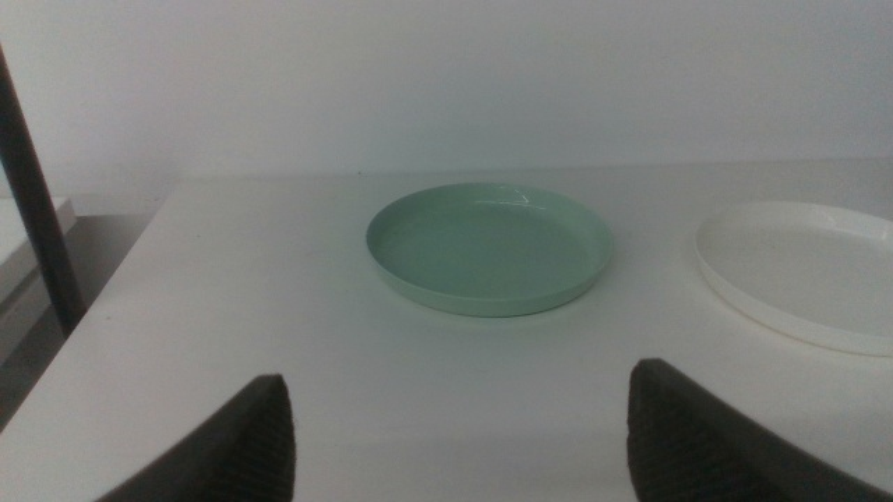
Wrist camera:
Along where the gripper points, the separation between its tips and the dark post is 29 cm.
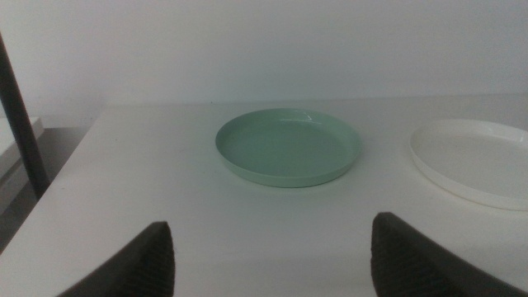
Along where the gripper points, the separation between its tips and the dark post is 29 cm.
